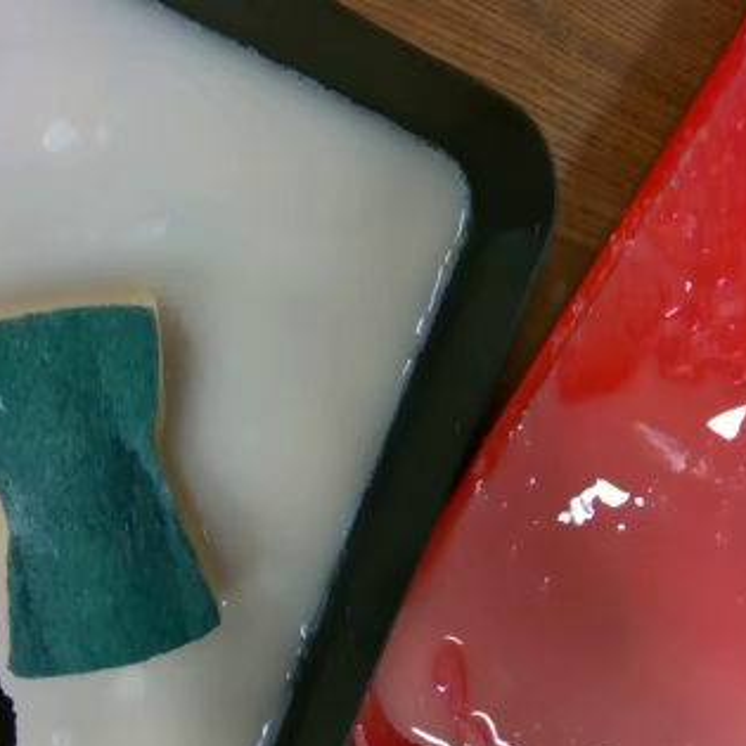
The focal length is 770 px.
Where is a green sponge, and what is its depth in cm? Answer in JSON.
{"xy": [43, 377], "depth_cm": 17.7}
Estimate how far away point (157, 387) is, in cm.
18.8
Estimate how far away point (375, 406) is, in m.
0.227
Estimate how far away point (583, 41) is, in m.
0.226
